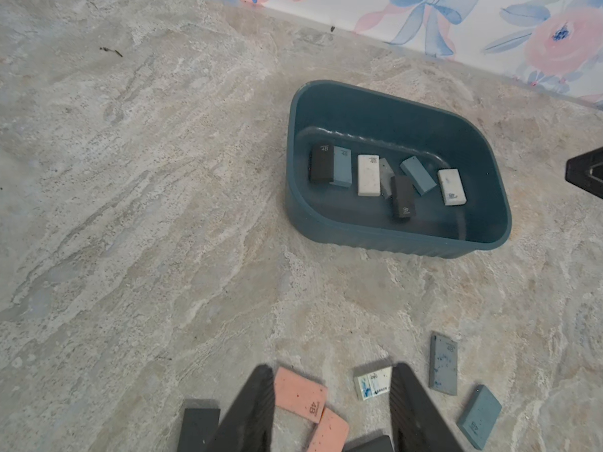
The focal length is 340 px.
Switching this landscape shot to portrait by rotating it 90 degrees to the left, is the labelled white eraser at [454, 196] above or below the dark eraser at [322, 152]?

above

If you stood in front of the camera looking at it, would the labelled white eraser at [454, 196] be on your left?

yes

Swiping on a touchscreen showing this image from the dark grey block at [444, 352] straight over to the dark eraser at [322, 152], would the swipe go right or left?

left

